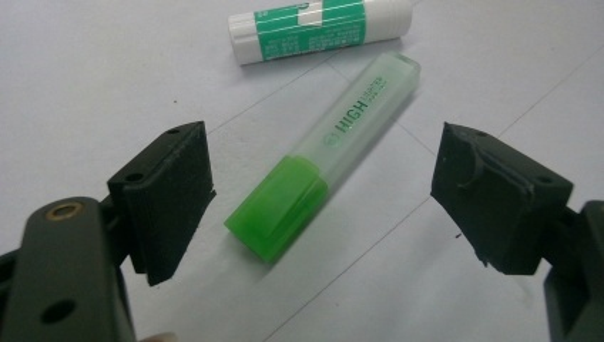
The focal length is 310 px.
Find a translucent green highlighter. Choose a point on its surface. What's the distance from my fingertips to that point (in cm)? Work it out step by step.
Where the fingertips would meet: at (315, 157), depth ≈ 10.8 cm
Translucent green highlighter: at (267, 223), depth ≈ 12.0 cm
Ahead = object depth − fingertip depth = 12.0 − 10.8 = 1.2 cm
Right of the fingertips ≈ -1.8 cm
Down from the fingertips ≈ 2.5 cm
Distance = √(ahead² + right² + down²) = √(1.2² + (-1.8)² + 2.5²) = 3.3 cm
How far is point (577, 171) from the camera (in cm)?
13.6
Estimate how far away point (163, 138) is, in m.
0.089
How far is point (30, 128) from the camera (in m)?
0.165
